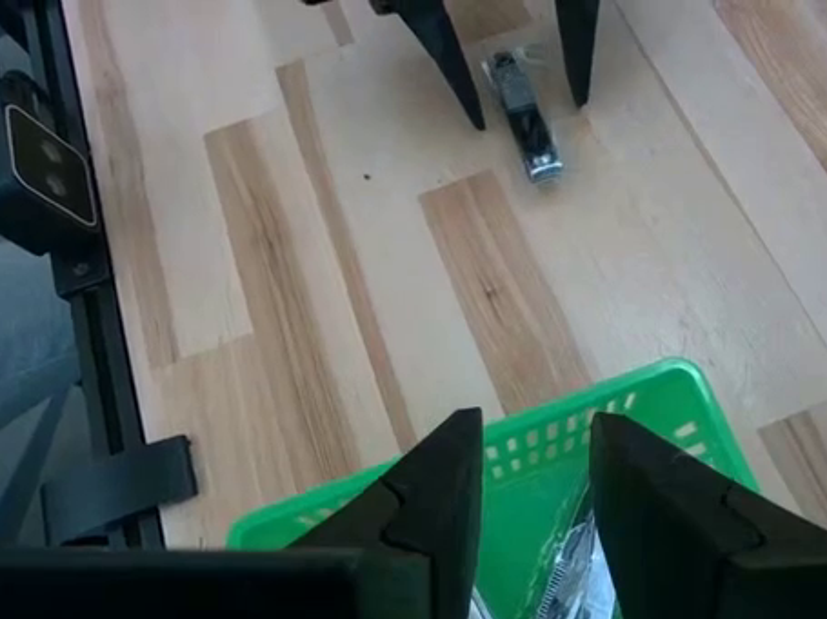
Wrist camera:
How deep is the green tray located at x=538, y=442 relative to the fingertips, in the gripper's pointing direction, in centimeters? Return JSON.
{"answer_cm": 8.0}
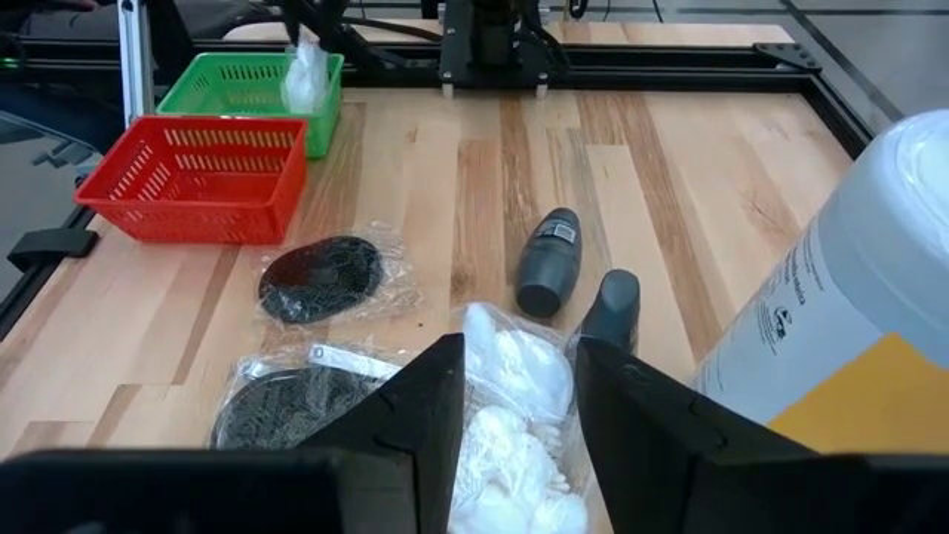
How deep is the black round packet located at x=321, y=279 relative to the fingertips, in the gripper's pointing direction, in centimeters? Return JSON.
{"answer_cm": 25.4}
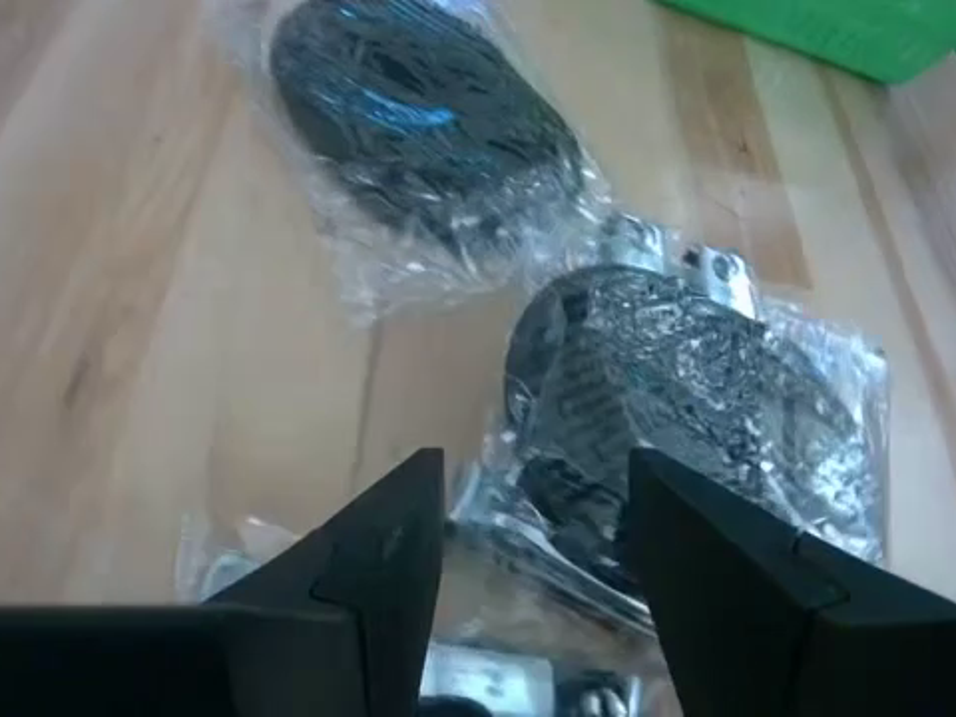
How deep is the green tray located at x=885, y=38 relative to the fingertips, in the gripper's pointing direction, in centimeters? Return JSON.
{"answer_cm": 19.6}
